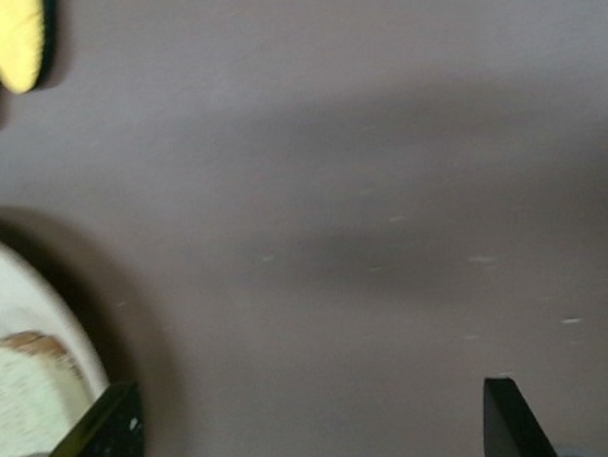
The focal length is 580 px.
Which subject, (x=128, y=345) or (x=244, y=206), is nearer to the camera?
(x=244, y=206)

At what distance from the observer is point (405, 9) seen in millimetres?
298

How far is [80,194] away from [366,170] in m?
0.22

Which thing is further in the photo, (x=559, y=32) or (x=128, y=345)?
(x=128, y=345)

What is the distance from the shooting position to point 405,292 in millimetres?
341

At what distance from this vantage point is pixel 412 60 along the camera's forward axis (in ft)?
0.99

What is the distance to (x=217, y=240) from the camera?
388 mm

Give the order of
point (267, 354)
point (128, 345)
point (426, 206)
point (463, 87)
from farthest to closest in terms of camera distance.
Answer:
point (128, 345), point (267, 354), point (426, 206), point (463, 87)

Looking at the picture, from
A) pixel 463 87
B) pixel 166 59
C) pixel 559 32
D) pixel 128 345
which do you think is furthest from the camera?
pixel 128 345

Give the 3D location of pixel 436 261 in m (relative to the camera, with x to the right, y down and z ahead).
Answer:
(0.076, 0.019, 0.328)

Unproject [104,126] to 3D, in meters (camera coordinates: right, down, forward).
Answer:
(-0.136, -0.070, 0.403)

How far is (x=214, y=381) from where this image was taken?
421mm

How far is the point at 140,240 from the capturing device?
41.6cm

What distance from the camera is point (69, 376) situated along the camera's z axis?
0.43m

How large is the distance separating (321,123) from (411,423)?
191 millimetres

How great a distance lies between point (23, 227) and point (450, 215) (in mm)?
328

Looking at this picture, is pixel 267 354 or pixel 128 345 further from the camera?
pixel 128 345

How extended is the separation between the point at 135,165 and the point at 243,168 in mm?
84

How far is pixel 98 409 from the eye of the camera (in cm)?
14.1

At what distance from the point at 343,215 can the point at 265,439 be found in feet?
0.57

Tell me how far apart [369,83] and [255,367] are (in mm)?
206

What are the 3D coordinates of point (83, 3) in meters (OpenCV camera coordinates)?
(-0.146, -0.149, 0.383)

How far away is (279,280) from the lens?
37.6 cm
